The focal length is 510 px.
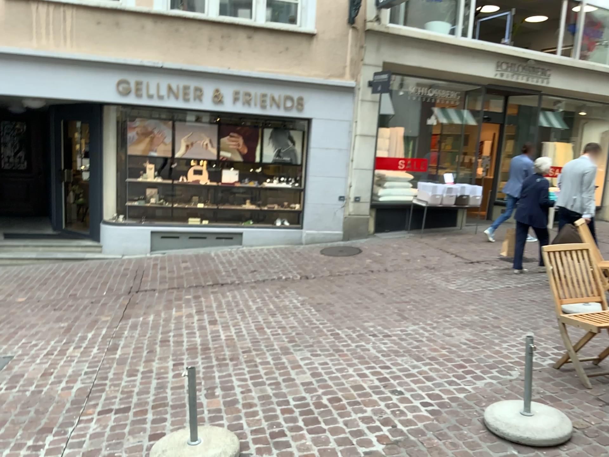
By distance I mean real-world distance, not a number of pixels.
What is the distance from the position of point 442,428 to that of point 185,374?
1916mm

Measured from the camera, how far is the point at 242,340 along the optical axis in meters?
4.55

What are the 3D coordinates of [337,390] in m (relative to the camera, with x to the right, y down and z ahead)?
(0.26, 1.09, 3.42)

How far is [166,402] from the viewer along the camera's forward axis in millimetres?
3359

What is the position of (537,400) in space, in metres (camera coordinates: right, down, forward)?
(1.48, 1.06, 3.16)

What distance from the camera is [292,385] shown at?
3.52 m

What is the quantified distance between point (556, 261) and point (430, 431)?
183cm

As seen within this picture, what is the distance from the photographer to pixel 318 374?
3717mm

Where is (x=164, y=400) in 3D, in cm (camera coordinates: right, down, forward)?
(-90, 114, 340)

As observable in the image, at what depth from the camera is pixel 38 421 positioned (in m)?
3.19

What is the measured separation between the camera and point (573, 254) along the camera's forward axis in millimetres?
3867

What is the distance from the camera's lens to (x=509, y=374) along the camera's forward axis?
360cm

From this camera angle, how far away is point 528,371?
8.52 ft

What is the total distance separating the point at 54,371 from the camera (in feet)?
13.3
